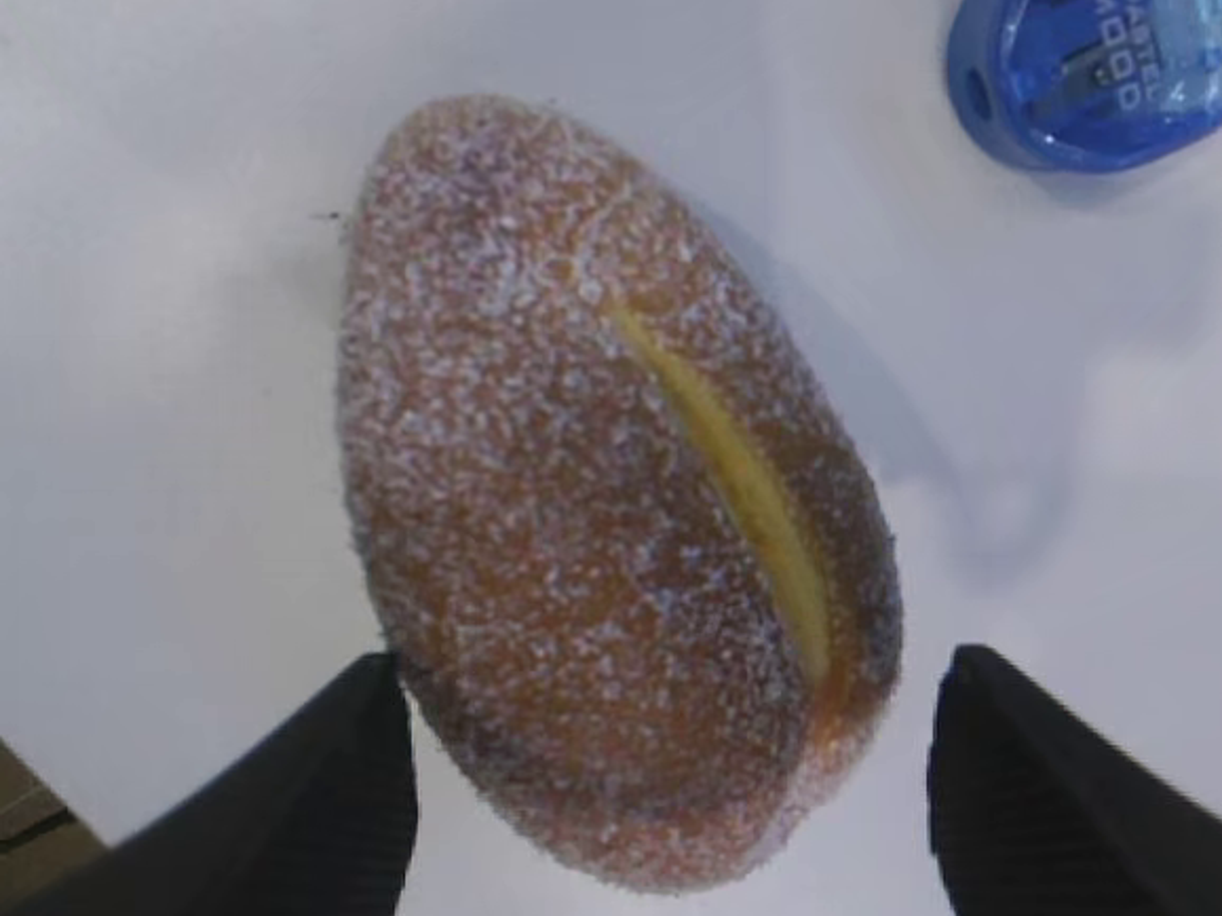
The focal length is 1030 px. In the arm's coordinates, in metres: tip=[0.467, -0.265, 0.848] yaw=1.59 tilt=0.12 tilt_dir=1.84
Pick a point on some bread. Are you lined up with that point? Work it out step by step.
Bread: pixel (613, 490)
Going straight down, the gripper lands at: (669, 678)
Offset right in the image: about -0.007 m
Offset up in the image: about 0.024 m
Image right, in the arm's axes = (cos(yaw), sin(yaw)) = (cos(1.59), sin(1.59)) = (-0.019, 1.000)
Image up, in the arm's axes = (-sin(yaw), cos(yaw)) = (-1.000, -0.019)
Move = offset right * image right + offset up * image up = -0.007 * (-0.019, 1.000) + 0.024 * (-1.000, -0.019) = (-0.024, -0.007) m
Target = tip + move = (0.467, -0.265) + (-0.024, -0.007) = (0.443, -0.272) m
Length of the move = sqrt((-0.024)^2 + (-0.007)^2) = 0.025 m
Lined up (within 0.02 m)? 0.025 >= 0.02, so no
